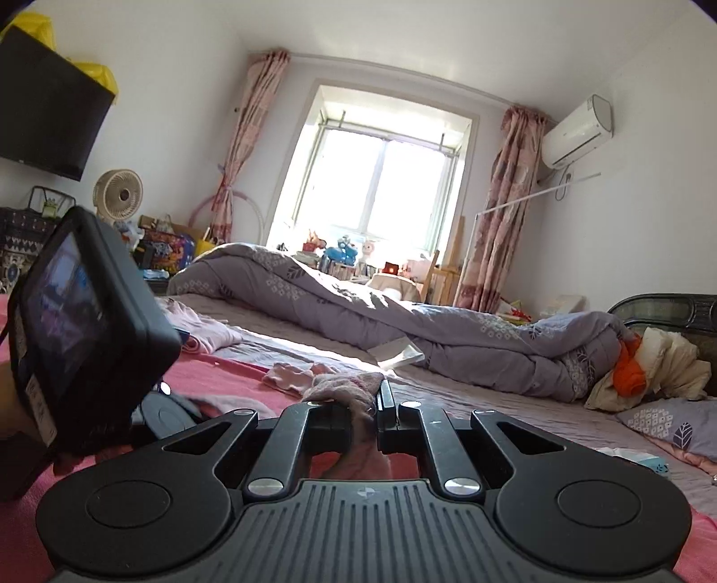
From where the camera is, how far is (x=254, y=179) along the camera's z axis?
2461 mm

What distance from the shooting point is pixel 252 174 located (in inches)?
96.56

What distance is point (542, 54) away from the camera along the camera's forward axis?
5.148 feet

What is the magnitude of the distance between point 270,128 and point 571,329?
8.537 ft

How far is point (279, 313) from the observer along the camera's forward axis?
110.1cm

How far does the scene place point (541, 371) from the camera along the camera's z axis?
961 millimetres

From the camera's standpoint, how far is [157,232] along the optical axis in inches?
71.71

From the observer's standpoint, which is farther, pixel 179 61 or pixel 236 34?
pixel 236 34

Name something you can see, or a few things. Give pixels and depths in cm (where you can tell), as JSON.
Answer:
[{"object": "rolled lavender quilt", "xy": [403, 321], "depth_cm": 108.1}, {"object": "beige fan", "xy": [118, 195], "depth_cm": 116.0}, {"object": "purple pillow", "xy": [672, 426]}, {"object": "white air conditioner", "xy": [578, 130], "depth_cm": 172.9}, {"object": "bright window", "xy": [388, 191]}, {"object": "dark television", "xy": [47, 106]}]

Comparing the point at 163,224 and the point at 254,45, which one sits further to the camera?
the point at 254,45

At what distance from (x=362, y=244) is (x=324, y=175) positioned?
0.808 metres

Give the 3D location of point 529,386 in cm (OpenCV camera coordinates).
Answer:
(51.8, 24.5, 95.6)

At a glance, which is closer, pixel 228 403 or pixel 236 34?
pixel 228 403

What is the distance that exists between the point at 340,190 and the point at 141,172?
192.9cm

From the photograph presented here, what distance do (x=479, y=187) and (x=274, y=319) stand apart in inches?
83.29

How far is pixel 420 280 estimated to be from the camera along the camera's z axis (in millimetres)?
2567

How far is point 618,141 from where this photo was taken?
146.3 cm

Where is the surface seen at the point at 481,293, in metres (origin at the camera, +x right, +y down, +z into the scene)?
(0.809, -0.111, 2.256)
